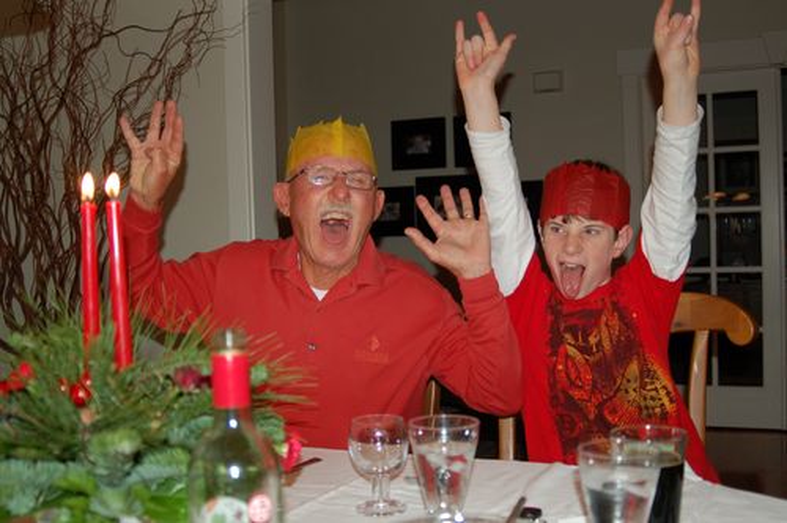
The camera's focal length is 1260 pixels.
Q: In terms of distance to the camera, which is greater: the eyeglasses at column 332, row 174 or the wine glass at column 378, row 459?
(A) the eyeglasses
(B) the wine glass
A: (A)
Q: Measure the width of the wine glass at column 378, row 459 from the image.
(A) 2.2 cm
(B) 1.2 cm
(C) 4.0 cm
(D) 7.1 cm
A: (D)
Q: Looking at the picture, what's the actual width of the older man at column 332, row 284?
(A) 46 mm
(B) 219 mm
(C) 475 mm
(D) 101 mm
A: (C)
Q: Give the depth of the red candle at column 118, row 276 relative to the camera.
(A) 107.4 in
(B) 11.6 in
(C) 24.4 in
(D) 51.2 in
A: (D)
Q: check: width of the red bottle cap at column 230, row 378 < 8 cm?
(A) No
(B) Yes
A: (B)
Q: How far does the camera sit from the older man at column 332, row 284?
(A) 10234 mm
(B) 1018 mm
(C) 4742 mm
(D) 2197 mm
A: (D)
